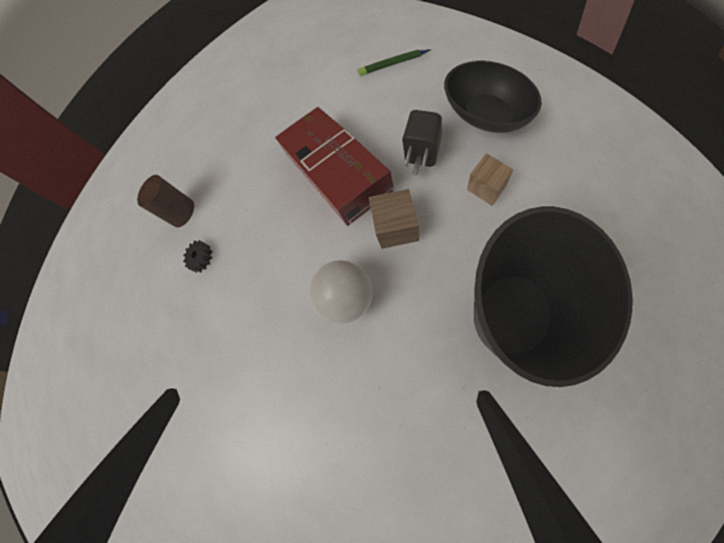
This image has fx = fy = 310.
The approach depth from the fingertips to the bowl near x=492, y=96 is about 21 cm.
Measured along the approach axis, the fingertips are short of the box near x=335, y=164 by 17 cm.
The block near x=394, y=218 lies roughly 15 cm from the fingertips.
